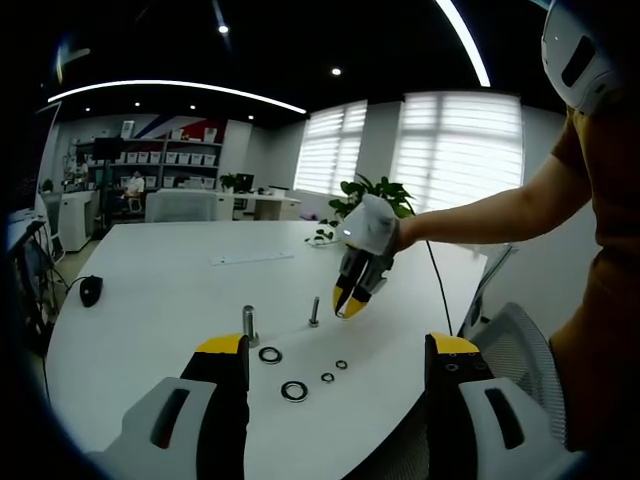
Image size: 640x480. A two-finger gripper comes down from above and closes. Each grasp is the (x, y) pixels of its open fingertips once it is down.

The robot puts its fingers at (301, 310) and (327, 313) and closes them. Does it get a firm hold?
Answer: Yes

